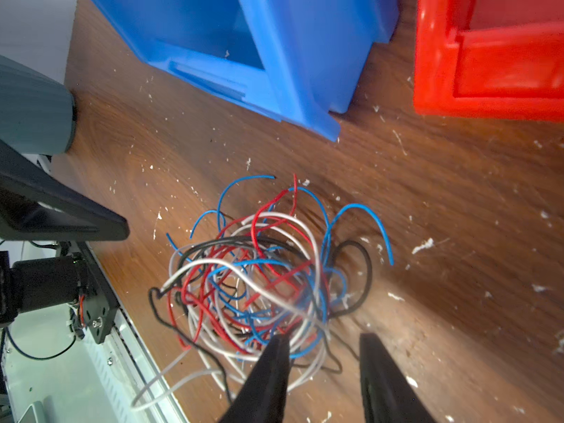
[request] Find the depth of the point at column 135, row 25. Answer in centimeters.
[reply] 16.7 centimeters
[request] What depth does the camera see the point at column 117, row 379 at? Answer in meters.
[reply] 0.327 meters
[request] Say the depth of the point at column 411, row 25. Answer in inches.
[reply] 5.1 inches
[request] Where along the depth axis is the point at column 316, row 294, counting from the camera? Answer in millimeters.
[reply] 135 millimeters
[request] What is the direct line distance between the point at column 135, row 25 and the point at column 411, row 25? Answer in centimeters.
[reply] 17.3 centimeters
